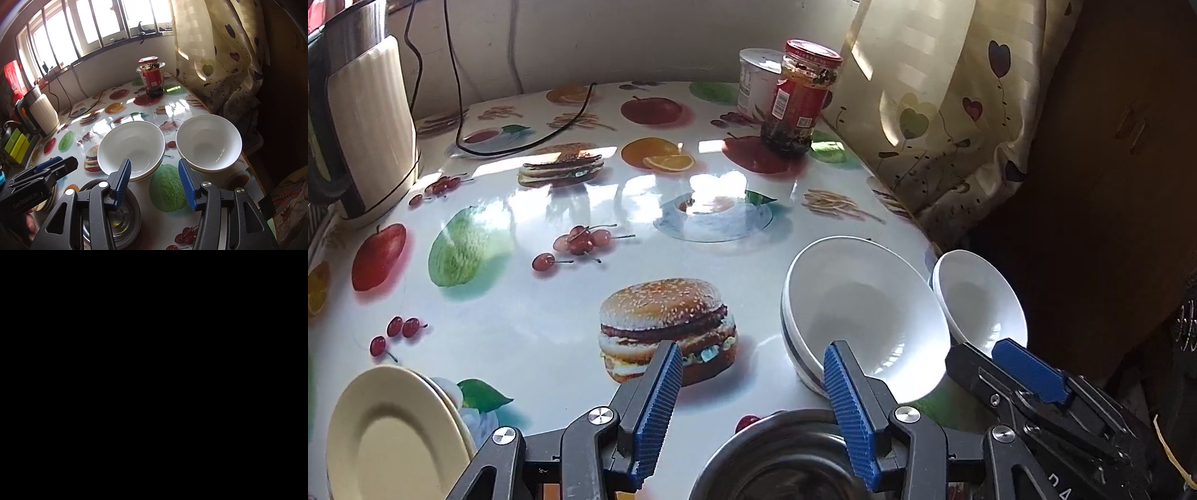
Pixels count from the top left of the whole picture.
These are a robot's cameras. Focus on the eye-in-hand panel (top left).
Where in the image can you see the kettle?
[41,113]

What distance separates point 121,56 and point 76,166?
55.0cm

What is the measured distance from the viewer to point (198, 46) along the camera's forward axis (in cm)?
34.9

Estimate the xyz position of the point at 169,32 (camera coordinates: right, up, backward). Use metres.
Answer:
(0.079, 0.498, -0.439)

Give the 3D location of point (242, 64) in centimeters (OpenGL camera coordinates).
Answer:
(38.6, 28.7, -34.4)

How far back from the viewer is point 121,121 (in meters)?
0.340

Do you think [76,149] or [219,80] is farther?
[219,80]

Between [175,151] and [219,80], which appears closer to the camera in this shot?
[175,151]

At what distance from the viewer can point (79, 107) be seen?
506 mm

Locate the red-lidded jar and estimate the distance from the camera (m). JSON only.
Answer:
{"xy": [153, 77], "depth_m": 0.347}

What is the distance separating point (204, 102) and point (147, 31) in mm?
454

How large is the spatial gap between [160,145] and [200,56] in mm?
407

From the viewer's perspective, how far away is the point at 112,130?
206mm

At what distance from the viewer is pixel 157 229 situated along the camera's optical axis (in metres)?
0.138

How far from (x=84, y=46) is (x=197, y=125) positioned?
2.275ft

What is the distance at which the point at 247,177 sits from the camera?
0.155m

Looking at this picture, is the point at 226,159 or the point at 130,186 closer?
the point at 226,159

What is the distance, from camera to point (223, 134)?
186mm

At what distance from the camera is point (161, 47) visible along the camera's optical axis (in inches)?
19.17
